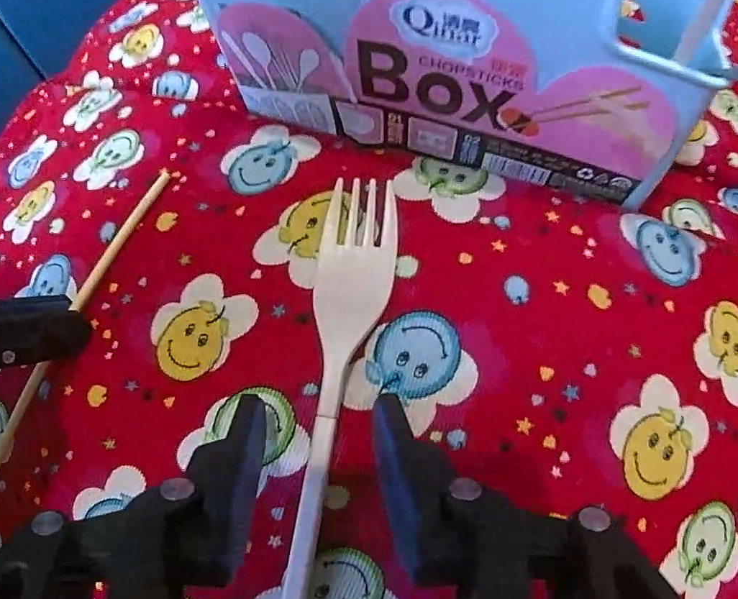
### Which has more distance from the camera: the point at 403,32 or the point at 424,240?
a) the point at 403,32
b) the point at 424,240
b

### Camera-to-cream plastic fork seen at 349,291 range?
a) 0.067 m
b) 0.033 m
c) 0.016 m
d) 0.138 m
d

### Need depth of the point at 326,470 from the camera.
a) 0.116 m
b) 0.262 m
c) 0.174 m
a

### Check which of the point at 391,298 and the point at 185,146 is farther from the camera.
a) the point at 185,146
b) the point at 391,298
a

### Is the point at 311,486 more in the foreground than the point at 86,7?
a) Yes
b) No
a

